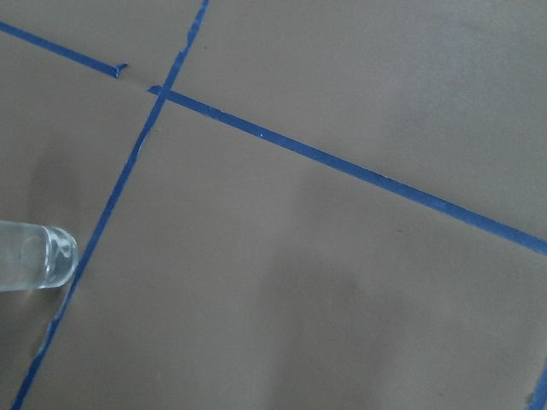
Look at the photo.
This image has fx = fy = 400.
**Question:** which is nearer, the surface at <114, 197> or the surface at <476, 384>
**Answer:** the surface at <476, 384>

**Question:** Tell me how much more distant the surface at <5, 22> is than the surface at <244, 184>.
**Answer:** around 88 millimeters

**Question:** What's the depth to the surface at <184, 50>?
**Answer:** around 402 millimeters

